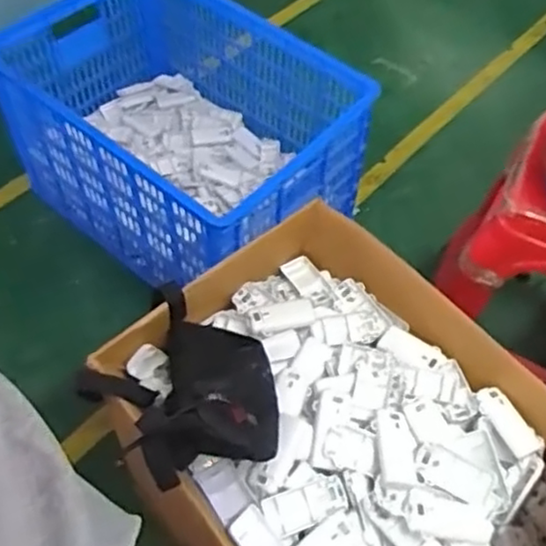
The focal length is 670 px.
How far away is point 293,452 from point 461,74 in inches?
54.47

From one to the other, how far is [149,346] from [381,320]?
12.60 inches

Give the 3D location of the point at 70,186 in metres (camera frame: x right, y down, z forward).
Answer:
(-0.417, -0.179, 1.386)

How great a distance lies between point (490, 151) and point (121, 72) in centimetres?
85.6

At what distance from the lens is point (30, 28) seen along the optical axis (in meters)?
1.29

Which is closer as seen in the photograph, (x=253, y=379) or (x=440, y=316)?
(x=253, y=379)

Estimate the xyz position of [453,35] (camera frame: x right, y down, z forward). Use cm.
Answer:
(52.1, -68.3, 189.4)

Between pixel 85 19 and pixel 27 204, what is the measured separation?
0.41m

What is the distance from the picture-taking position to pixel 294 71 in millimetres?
1374

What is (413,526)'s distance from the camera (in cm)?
73.7

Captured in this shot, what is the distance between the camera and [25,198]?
1474 mm

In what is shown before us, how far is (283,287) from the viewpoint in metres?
0.99

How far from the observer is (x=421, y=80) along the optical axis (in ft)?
5.81

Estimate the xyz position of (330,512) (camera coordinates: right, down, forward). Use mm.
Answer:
(65, 269, 768)

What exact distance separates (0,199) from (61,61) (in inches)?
13.08

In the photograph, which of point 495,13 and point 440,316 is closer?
point 440,316

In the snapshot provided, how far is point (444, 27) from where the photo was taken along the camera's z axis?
6.250 ft

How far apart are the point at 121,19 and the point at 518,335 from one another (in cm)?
103.5

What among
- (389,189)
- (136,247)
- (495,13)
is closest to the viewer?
(136,247)

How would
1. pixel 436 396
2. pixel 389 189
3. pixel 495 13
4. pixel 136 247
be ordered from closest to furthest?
pixel 436 396, pixel 136 247, pixel 389 189, pixel 495 13

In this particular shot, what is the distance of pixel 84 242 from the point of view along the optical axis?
1453 millimetres

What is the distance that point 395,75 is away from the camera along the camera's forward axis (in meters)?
1.77

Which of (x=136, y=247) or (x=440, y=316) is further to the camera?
(x=136, y=247)
